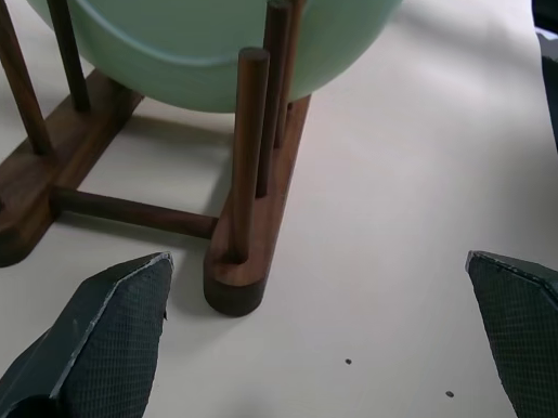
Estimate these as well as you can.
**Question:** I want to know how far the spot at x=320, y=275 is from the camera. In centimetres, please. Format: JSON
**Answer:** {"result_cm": 17.9}

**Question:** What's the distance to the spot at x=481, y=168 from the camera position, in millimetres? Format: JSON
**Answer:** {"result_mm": 253}

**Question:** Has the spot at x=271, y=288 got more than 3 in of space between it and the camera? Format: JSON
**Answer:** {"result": true}

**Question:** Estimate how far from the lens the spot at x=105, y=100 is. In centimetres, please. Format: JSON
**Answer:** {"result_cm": 22.4}

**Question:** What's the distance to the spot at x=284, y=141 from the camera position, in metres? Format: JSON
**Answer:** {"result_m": 0.215}

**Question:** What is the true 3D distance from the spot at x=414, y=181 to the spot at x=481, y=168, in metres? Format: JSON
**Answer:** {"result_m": 0.050}

